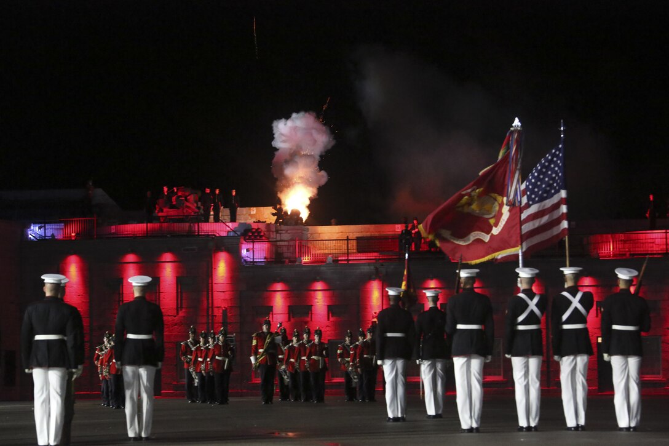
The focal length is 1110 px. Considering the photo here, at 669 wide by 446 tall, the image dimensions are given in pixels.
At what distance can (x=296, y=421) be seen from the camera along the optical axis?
18984mm

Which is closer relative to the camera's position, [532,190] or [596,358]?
[532,190]

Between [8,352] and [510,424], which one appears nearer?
[510,424]

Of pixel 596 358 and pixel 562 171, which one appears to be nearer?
pixel 562 171

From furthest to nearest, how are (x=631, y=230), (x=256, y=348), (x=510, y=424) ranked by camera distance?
(x=631, y=230) > (x=256, y=348) > (x=510, y=424)

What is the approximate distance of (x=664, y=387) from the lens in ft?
119

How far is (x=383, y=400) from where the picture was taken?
2862 cm

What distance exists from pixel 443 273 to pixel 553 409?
1597 cm

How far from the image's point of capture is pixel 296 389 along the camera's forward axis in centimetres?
2838

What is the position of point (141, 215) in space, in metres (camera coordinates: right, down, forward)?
(-8.40, -0.35, 48.06)

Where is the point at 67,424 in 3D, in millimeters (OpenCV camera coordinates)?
(-3435, 2585, 14234)

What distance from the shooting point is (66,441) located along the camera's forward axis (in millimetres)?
14305

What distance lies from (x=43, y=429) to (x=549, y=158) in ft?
31.5

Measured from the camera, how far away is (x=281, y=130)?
51.1 m

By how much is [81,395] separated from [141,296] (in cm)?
2452

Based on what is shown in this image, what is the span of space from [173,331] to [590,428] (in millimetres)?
25653

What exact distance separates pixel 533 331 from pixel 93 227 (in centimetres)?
2863

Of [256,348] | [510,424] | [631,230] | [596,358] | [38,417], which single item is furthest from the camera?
[631,230]

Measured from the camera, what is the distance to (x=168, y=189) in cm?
4578

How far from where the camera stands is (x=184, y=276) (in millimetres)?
39812

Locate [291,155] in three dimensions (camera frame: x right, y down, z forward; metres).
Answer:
(-1.96, -3.10, 50.81)

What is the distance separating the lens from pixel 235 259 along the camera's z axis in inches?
1575

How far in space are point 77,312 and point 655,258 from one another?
26.6 metres
